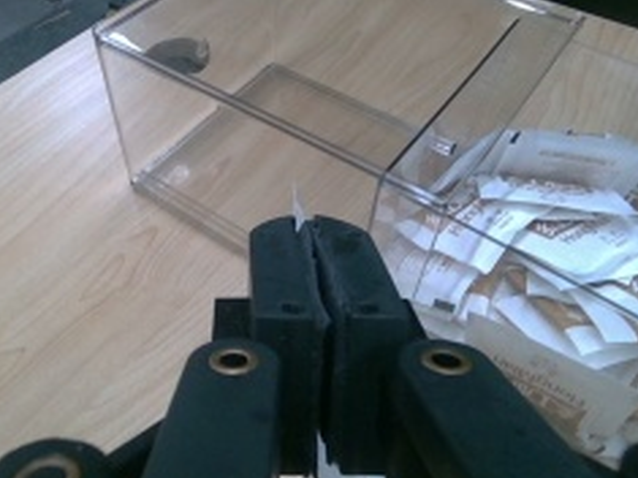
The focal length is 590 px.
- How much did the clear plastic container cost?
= The photo can't tell us what the container cost.
- How far do you reckon the sachets located at 620,275 is from the spot at 242,4, in cm?
= 26.0
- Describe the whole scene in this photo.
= A black gripper points toward a clear plastic container on a table with a light wood-grain surface. The section on the left looks mostly empty, while the one on the right holds a pile of white and brown paper packets. A dark floor shows at the top left corner.
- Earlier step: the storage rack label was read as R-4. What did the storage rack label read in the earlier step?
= The storage rack label read R-4.
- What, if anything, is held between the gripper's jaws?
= The jaws seem to be pinching something thin and whitish, with just a small pointed tip showing above them.
